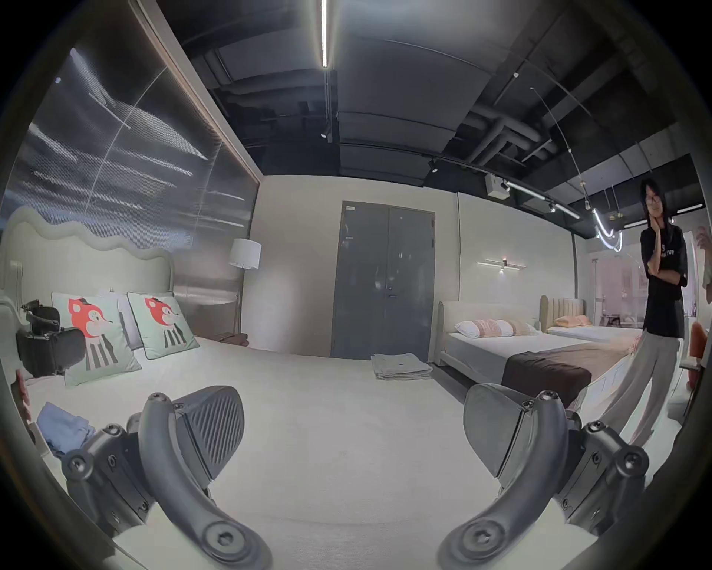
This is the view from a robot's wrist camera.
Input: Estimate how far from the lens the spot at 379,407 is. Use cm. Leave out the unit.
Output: 70.3
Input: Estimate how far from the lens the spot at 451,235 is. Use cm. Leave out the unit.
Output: 305.8
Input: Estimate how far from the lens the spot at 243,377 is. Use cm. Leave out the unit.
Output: 81.1
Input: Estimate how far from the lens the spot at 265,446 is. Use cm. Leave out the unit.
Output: 41.3
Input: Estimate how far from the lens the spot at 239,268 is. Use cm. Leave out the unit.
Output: 266.0
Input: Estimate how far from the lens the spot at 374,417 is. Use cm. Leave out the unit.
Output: 63.3
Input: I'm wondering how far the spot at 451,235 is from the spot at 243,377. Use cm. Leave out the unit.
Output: 326.4
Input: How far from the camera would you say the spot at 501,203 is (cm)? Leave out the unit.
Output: 318.4
